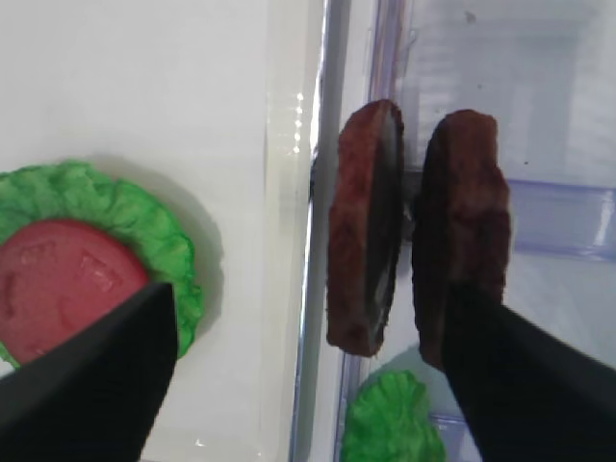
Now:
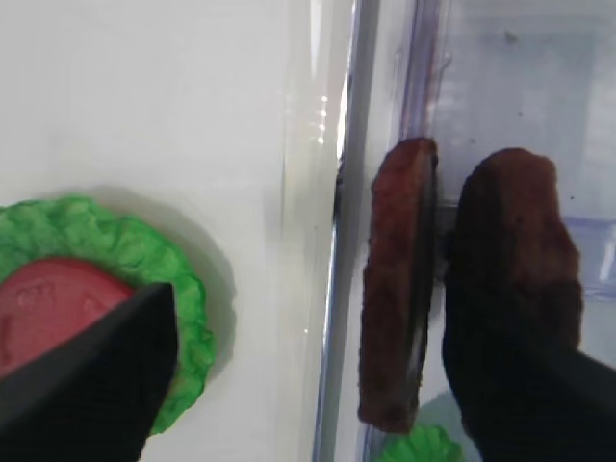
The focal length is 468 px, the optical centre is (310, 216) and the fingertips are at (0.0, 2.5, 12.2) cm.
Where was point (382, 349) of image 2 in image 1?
[344, 276]
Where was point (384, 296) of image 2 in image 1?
[346, 231]
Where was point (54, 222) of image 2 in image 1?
[54, 186]
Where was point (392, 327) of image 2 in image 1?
[352, 256]
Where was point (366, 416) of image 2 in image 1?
[333, 339]
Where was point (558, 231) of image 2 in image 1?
[494, 172]
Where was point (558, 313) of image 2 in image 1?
[490, 237]
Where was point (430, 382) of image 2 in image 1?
[400, 336]
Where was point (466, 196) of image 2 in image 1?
[427, 158]
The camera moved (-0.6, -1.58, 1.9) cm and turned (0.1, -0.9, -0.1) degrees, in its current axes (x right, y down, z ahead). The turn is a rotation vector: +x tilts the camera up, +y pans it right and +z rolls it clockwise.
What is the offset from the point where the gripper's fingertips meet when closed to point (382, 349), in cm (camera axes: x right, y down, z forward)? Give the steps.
Match in image 1: (344, 276)
Lens distortion: small
Corrected for the turn = (344, 276) rotated by (-0.1, 0.9, 0.1) degrees = (351, 277)
Disparity in y = 277 − 349 = -72 px
Pixels from centre = 277 − 216 = 61 px
Depth = (focal length × move down − pixels from centre × move ahead) ÷ disparity = (468 × (-1.58) − 61 × 1.9) ÷ (-72) = (-739.44 − 115.9) ÷ (-72) = -855.34 ÷ (-72) = 11.9 cm
Right of the camera = (x − centre x) × depth ÷ focal length = (382 − 310) × 11.9 ÷ 468 = 1.8 cm
Down from the camera = (y − centre y) × depth ÷ focal length = (349 − 216) × 11.9 ÷ 468 = 3.4 cm
Offset = (right, down, depth) − fingertips = (1.8, 3.4, 11.9) − (0.0, 2.5, 12.2) = (1.8, 0.9, -0.3) cm
Between the fingers? yes
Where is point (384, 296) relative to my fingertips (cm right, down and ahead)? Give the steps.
Match in image 1: (346, 231)
Lens distortion: small
Corrected for the turn = (346, 231) rotated by (-0.1, 0.9, 0.1) degrees = (353, 232)
Disparity in y = 232 − 296 = -64 px
Pixels from centre = 232 − 216 = 16 px
Depth = (focal length × move down − pixels from centre × move ahead) ÷ disparity = (468 × (-1.58) − 16 × 1.9) ÷ (-64) = (-739.44 − 30.4) ÷ (-64) = -769.84 ÷ (-64) = 12.0 cm
Right of the camera = (x − centre x) × depth ÷ focal length = (384 − 310) × 12.0 ÷ 468 = 1.9 cm
Down from the camera = (y − centre y) × depth ÷ focal length = (296 − 216) × 12.0 ÷ 468 = 2.1 cm
Offset = (right, down, depth) − fingertips = (1.9, 2.1, 12.0) − (0.0, 2.5, 12.2) = (1.9, -0.4, -0.2) cm
Between the fingers? yes
